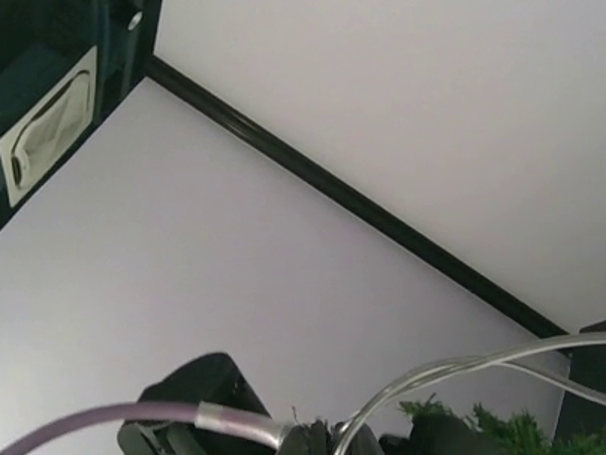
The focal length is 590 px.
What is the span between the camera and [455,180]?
945 millimetres

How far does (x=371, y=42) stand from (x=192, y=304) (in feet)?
1.558

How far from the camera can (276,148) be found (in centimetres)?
106.0

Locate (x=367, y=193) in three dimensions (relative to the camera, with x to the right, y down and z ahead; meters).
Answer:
(0.118, -0.061, 1.077)

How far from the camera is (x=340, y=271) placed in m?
1.037

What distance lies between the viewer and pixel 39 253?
86.9 cm

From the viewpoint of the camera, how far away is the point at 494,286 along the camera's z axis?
111.3cm

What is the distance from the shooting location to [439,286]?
109.7 centimetres

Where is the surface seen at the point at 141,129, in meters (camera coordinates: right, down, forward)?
(-0.274, -0.166, 1.006)

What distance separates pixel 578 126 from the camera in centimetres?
76.2

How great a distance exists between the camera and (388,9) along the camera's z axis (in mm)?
761

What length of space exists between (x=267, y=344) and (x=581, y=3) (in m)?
0.640

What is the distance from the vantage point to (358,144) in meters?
0.988

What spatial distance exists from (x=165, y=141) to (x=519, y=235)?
2.043ft

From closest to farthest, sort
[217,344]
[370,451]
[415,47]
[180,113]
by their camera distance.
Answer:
[370,451] < [415,47] < [217,344] < [180,113]

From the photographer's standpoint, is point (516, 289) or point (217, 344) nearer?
point (217, 344)

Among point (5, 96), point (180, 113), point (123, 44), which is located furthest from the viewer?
point (123, 44)

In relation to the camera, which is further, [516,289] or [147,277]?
[516,289]

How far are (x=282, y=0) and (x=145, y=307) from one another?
49.1 cm

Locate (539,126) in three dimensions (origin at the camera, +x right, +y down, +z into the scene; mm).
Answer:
(321, -137, 791)

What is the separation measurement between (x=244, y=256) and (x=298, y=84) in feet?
0.964

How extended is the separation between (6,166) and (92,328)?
3.132 m
